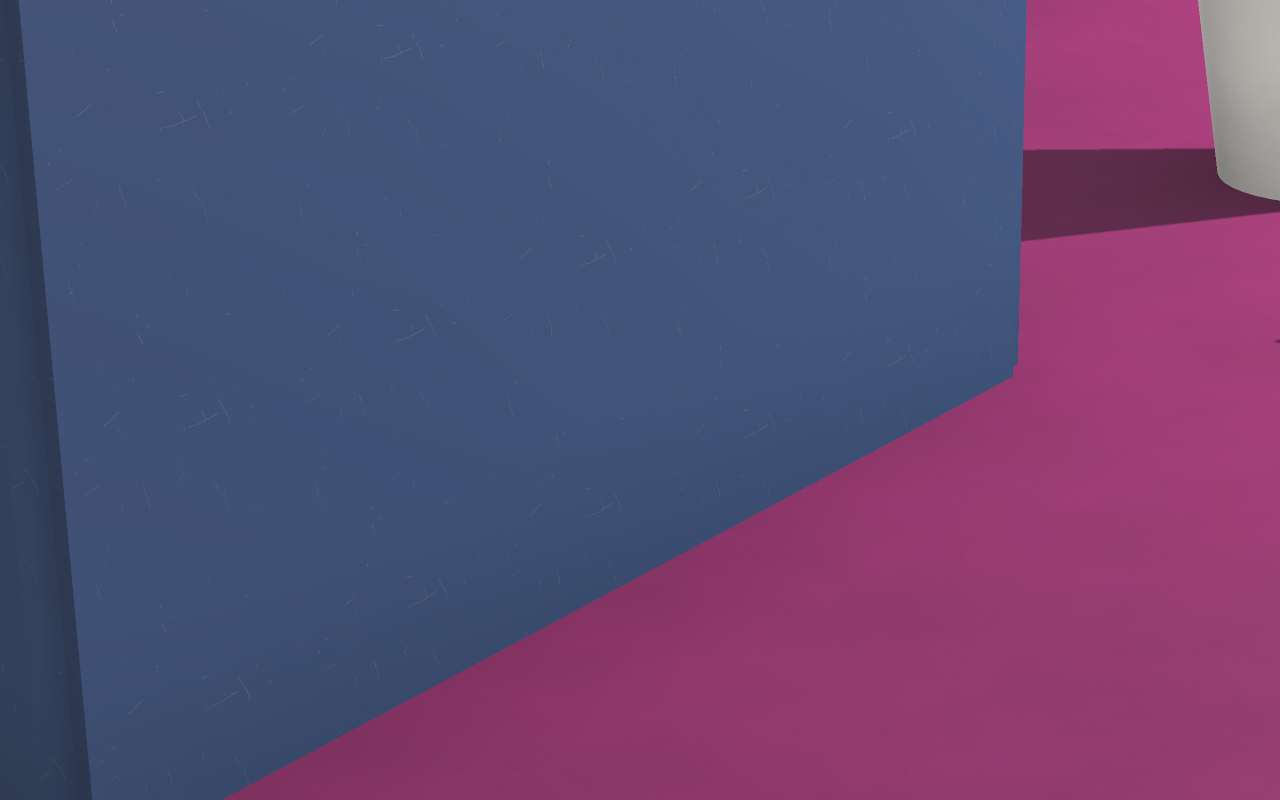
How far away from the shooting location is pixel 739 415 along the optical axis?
0.66 m

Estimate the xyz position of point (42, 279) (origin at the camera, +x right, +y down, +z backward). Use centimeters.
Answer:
(-9.4, -1.9, -49.6)

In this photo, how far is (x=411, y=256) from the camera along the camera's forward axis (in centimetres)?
56.4

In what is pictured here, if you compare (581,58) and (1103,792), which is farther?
(581,58)

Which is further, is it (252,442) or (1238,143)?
(1238,143)

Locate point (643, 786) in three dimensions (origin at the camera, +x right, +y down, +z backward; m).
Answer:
(0.001, 0.068, -0.556)

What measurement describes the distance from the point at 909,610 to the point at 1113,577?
0.145ft

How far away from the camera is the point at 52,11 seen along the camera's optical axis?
1.593 ft

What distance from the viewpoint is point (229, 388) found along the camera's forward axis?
534 millimetres

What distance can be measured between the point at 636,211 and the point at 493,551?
0.07 meters

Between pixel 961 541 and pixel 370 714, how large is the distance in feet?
0.46

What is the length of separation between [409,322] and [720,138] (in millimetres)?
93

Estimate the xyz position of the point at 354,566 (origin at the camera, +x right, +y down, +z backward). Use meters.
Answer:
(-0.051, 0.030, -0.569)

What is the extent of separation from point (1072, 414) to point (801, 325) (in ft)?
0.28

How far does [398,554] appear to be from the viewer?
57.8 cm

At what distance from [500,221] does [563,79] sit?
30mm

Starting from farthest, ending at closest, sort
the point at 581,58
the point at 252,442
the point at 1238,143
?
the point at 1238,143
the point at 581,58
the point at 252,442

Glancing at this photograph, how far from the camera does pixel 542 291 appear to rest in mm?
595

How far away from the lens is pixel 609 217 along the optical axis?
0.61m

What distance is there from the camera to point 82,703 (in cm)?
52.2

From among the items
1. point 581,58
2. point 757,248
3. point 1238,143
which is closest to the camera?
point 581,58

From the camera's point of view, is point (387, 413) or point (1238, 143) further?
point (1238, 143)

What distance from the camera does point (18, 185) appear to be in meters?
0.49
